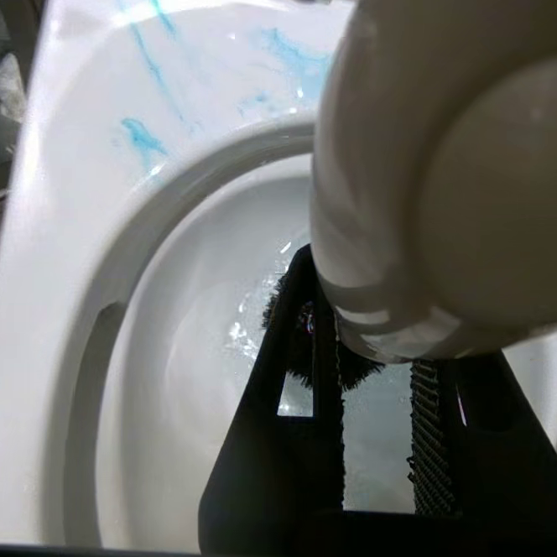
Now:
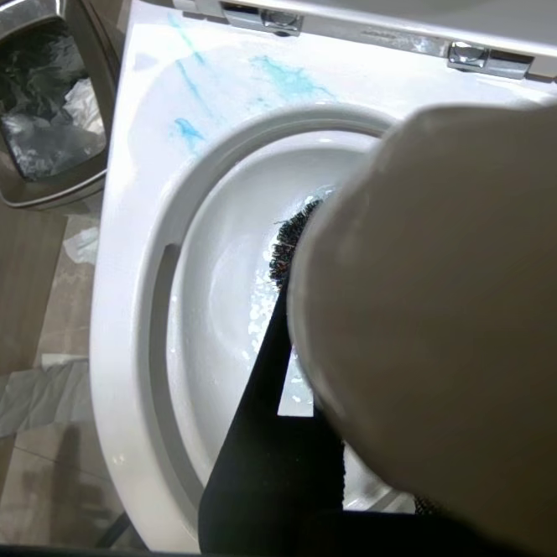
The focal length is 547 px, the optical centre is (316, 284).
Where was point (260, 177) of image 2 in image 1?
[248, 209]
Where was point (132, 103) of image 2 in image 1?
[53, 88]
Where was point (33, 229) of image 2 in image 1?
out of view
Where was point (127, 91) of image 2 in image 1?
[46, 69]
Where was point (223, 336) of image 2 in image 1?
[181, 425]
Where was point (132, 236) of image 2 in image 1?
[44, 297]
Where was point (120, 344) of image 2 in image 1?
[15, 465]
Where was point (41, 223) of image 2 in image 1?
out of view
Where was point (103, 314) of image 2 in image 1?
out of view
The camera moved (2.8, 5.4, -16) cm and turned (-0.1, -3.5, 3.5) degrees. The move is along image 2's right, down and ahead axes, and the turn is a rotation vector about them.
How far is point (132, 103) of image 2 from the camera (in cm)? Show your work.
Same point in image 1: (53, 88)
Lens distortion: small
Corrected for the turn = (53, 88) rotated by (0.1, 3.5, -3.5) degrees = (82, 107)
Parallax in x = 82 − 132 = -50 px
Pixels from centre = 82 − 316 = -234 px
Depth = (focal length × move right − pixels from centre × move ahead) ÷ parallax = (547 × 2.8 − (-234) × (-16)) ÷ (-50) = (1531.6 − 3744) ÷ (-50) = -2212.4 ÷ (-50) = 44.2 cm
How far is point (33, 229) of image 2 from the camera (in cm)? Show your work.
Same point in image 1: out of view, so can't triangulate
Depth ≈ 84.7 cm
